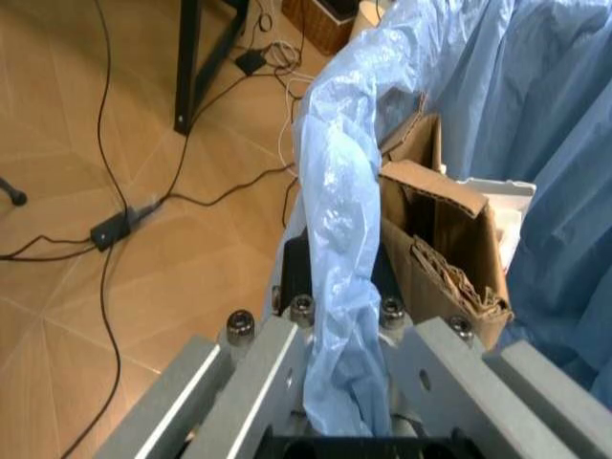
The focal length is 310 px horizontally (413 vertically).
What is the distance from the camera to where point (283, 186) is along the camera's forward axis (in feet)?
4.201

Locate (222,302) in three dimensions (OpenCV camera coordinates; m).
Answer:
(-0.258, 0.163, 0.964)

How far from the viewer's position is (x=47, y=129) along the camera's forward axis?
101.2 centimetres

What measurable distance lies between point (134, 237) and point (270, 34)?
1.230 meters

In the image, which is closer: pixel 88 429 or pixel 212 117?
pixel 88 429

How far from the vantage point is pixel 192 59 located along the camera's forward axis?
1.026 metres

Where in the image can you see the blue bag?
(334, 220)

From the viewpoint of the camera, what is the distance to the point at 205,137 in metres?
1.247

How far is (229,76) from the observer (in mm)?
1470

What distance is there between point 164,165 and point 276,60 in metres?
0.846

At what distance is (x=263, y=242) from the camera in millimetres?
1121

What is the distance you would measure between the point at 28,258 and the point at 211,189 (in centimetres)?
54.0

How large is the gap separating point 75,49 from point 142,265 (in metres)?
0.800

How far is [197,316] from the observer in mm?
917

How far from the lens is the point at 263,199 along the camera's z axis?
1.210 meters

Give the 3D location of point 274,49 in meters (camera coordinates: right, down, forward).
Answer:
(-0.169, -0.769, 1.721)

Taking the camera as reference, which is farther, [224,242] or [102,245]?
[224,242]

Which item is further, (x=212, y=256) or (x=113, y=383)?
(x=212, y=256)
